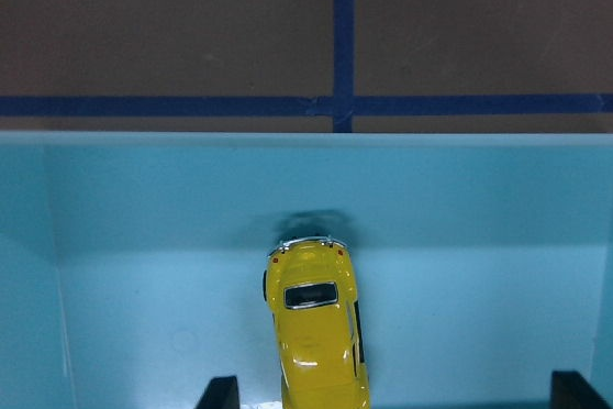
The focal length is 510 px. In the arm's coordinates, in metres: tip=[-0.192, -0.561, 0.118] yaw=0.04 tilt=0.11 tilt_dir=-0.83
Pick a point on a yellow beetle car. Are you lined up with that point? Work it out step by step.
Yellow beetle car: at (309, 277)
Going straight down, the gripper lands at: (361, 273)
Offset right in the picture ≈ -0.027 m
Offset up in the picture ≈ 0.010 m
Picture right, in the arm's axes = (cos(yaw), sin(yaw)) = (cos(0.04), sin(0.04)) = (0.999, 0.040)
Picture up, in the arm's axes = (-sin(yaw), cos(yaw)) = (-0.040, 0.999)
Move = offset right × picture right + offset up × picture up = -0.027 × (0.999, 0.040) + 0.010 × (-0.040, 0.999) = (-0.027, 0.009) m
Target = tip + move = (-0.192, -0.561) + (-0.027, 0.009) = (-0.219, -0.552) m
Distance to move = √((-0.027)² + 0.009²) = 0.028 m
Lined up (within 0.02 m)? 0.028 ≥ 0.02, so no
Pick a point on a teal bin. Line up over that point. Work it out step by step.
Teal bin: at (516, 258)
Going straight down, the gripper lands at: (361, 273)
Offset right in the picture ≈ 0.085 m
Offset up in the picture ≈ 0.005 m
Picture right, in the arm's axes = (cos(yaw), sin(yaw)) = (cos(0.04), sin(0.04)) = (0.999, 0.040)
Picture up, in the arm's axes = (-sin(yaw), cos(yaw)) = (-0.040, 0.999)
Move = offset right × picture right + offset up × picture up = 0.085 × (0.999, 0.040) + 0.005 × (-0.040, 0.999) = (0.085, 0.008) m
Target = tip + move = (-0.192, -0.561) + (0.085, 0.008) = (-0.107, -0.553) m
Distance to move = √(0.085² + 0.008²) = 0.085 m
Lined up before moving (within 0.02 m)? 0.085 ≥ 0.02, so no
